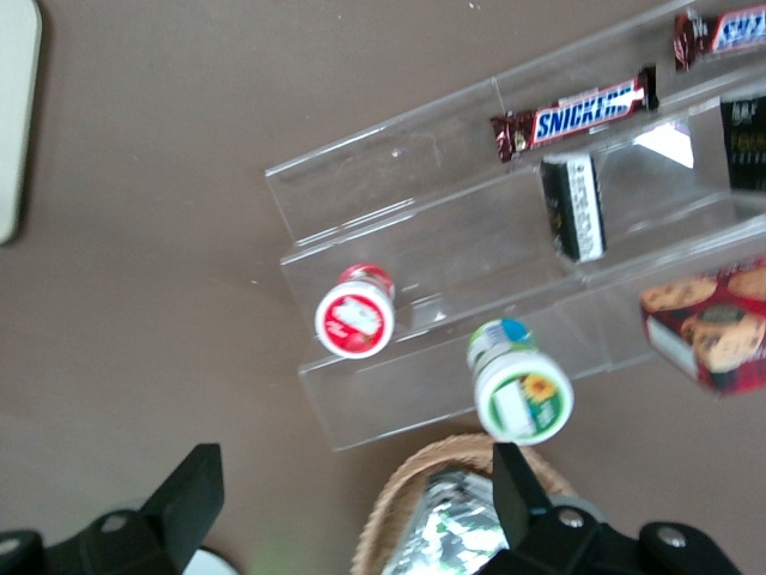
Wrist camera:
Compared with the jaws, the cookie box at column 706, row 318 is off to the right.
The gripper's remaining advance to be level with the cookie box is 124 mm.
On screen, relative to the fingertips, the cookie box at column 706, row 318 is higher.
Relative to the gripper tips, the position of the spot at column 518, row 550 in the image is lower.
